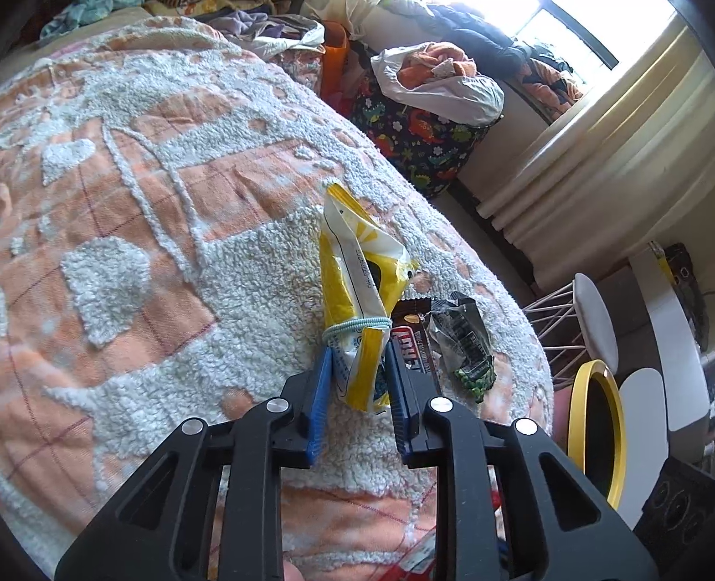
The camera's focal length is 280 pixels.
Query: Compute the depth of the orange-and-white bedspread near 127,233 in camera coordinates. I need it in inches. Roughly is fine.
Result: The orange-and-white bedspread near 127,233 has a depth from the camera of 4 inches.
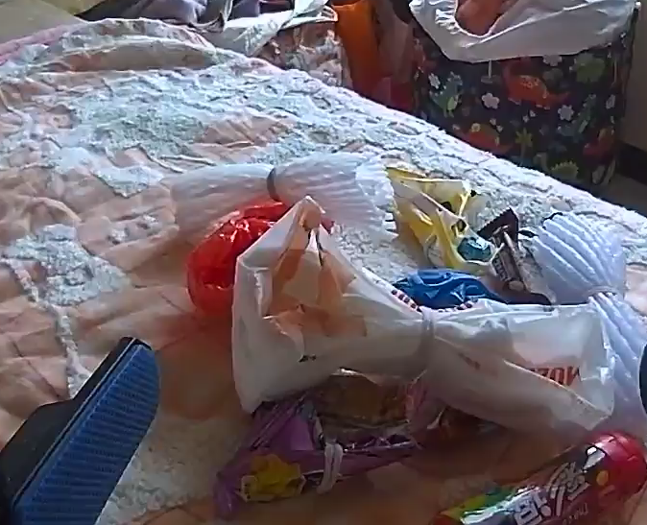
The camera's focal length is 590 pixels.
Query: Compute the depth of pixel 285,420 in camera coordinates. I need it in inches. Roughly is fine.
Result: Pixel 285,420 has a depth from the camera of 9 inches.
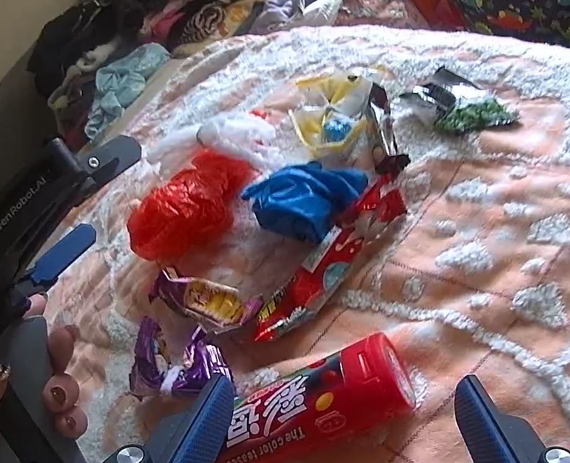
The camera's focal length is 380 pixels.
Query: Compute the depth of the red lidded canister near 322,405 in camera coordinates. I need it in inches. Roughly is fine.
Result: The red lidded canister near 322,405 has a depth from the camera of 5 inches.
